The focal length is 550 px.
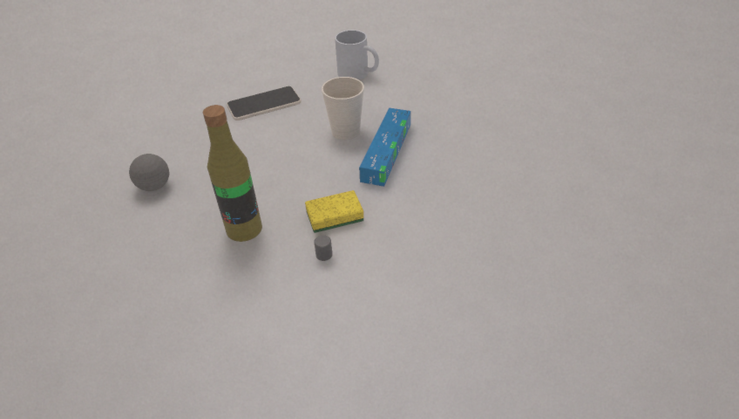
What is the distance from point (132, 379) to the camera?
0.721 meters

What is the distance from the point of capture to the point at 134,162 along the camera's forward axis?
95.4 cm

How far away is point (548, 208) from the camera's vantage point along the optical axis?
0.935 meters

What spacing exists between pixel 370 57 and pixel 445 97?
9.75 inches

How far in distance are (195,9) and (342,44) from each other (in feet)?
1.982

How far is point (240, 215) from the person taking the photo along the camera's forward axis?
2.813 feet

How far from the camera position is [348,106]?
102.8 centimetres

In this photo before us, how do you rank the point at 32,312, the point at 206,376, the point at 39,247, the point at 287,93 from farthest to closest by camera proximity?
the point at 287,93
the point at 39,247
the point at 32,312
the point at 206,376

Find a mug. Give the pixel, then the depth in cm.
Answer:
[354,54], 121.1 cm

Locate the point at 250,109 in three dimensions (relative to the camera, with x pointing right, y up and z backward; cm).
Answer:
(-25.2, 21.1, -116.5)

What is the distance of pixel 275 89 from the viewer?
1.221 m

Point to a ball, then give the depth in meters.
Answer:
(149,172), 0.948 meters

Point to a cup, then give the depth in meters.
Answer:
(343, 109), 1.031 meters

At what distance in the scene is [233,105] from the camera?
3.867 ft

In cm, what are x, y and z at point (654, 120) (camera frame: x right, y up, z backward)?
(57.8, 18.1, -111.3)

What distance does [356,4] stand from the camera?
1556mm

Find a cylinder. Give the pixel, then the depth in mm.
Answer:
(323, 248), 840 mm

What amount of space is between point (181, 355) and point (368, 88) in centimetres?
71.8

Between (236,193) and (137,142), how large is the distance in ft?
1.306

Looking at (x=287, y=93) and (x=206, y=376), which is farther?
(x=287, y=93)

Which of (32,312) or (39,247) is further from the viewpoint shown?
(39,247)
